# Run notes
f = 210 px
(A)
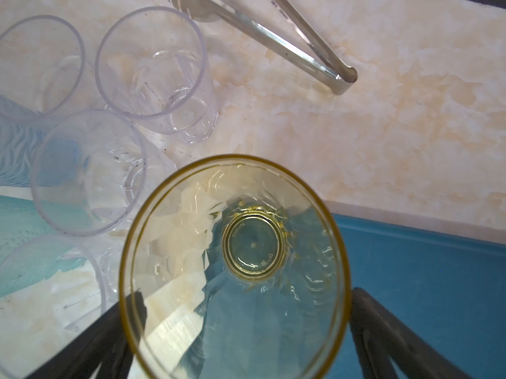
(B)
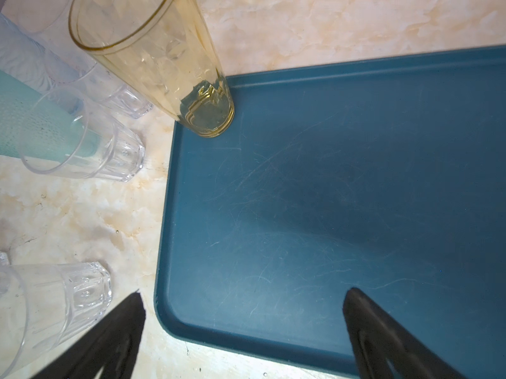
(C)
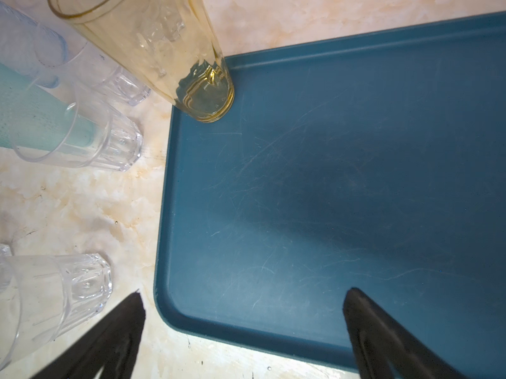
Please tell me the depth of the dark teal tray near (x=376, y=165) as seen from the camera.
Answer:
191 millimetres.
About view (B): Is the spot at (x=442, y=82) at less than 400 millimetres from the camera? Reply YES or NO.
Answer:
YES.
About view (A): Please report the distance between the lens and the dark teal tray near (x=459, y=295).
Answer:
201 millimetres.
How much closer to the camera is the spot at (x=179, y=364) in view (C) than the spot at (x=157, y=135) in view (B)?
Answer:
54 millimetres.
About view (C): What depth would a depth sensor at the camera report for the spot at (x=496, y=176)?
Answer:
172 millimetres.
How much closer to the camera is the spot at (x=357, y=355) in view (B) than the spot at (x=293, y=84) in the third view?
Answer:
126 millimetres.
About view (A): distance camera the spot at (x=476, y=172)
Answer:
216 millimetres.
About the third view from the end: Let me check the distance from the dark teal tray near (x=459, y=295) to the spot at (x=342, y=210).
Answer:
116 millimetres.
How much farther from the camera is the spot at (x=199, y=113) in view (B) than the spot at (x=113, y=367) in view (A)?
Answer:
124 millimetres.
